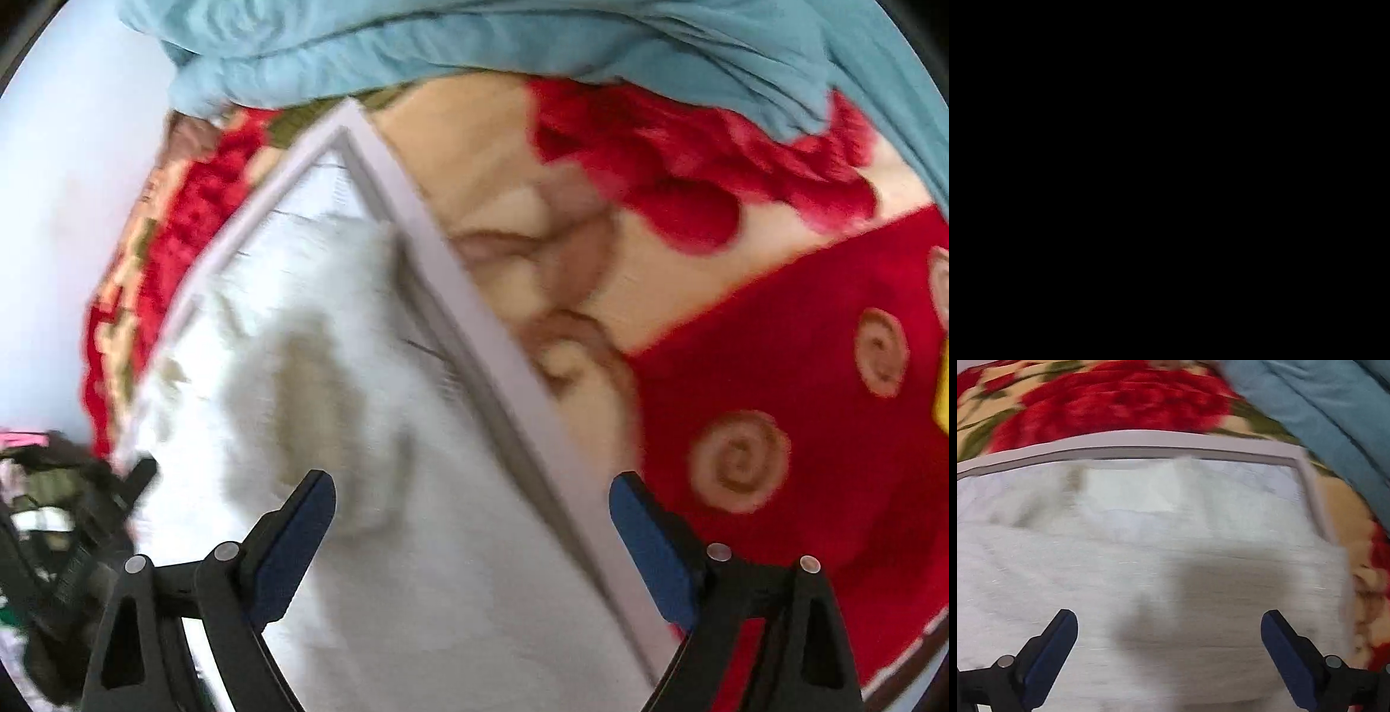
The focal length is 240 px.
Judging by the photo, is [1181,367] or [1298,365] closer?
[1298,365]

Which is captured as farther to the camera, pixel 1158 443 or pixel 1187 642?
pixel 1158 443

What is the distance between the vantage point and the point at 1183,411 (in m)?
0.366

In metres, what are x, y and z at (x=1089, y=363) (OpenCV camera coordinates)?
(-0.207, -0.435, 0.454)

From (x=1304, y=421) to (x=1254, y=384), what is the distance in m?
0.117

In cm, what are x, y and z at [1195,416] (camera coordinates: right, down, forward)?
(3.7, -19.9, 36.4)

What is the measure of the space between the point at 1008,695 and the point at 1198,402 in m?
0.447

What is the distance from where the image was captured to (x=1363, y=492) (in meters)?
0.329

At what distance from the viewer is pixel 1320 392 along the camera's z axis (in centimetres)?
28.9

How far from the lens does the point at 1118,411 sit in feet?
1.167

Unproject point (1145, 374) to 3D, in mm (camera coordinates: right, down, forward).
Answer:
(-58, -341, 417)

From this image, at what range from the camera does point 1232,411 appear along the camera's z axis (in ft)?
1.248

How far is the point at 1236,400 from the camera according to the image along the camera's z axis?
1.298 ft

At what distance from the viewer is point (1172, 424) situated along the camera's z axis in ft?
1.165

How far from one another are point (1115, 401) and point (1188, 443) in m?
0.160

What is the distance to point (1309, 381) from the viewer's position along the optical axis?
29.1 centimetres

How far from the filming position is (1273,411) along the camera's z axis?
0.372 metres

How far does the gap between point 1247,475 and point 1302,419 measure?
168 mm

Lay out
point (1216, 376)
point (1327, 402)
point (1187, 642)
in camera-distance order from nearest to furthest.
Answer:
point (1187, 642) → point (1327, 402) → point (1216, 376)

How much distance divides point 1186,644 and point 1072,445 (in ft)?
1.059

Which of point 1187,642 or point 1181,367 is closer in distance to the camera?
point 1187,642

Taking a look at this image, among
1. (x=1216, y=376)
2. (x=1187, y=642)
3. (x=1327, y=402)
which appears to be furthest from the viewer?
(x=1216, y=376)

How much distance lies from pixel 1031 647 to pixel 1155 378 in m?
0.497
